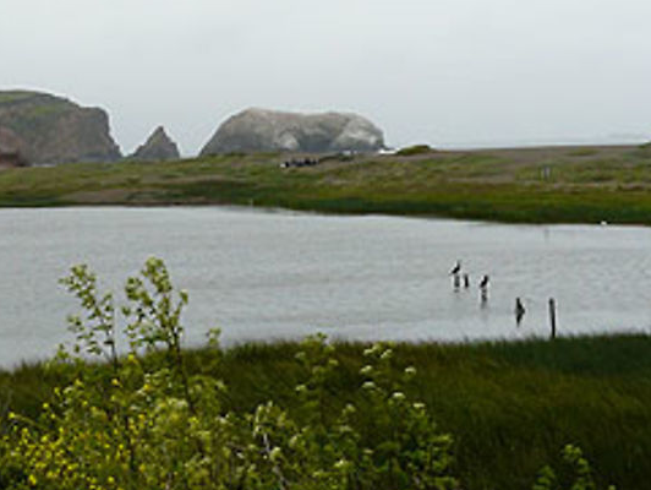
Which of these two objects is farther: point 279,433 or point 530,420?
point 530,420

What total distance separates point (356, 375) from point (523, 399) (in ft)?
11.8

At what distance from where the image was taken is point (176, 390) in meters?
10.3

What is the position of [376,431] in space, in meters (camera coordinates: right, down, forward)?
(0.69, 2.56, 15.06)

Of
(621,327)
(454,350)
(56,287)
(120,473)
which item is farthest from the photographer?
(56,287)

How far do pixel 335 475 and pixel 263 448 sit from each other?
8.91ft

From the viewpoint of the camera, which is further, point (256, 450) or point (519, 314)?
point (519, 314)

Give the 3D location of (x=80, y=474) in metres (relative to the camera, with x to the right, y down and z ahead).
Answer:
(-1.99, 1.86, 8.78)

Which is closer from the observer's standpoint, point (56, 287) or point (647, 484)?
point (647, 484)

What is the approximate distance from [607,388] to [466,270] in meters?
28.4

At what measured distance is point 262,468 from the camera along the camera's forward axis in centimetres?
1090

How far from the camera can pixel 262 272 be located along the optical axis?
1749 inches

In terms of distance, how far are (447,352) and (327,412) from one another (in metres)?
5.66

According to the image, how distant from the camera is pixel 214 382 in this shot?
9186 mm

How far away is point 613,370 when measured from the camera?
2015 centimetres

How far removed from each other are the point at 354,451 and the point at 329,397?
7.61 metres

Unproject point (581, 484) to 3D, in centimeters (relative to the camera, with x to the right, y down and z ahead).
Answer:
(240, 225, 1043)

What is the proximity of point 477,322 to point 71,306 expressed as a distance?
43.6 feet

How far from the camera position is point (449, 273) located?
144 feet

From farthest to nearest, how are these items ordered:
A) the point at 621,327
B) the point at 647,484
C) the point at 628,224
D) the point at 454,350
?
1. the point at 628,224
2. the point at 621,327
3. the point at 454,350
4. the point at 647,484

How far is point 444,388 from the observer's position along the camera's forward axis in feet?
58.3

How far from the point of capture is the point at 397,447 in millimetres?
9259

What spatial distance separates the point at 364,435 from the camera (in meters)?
15.0
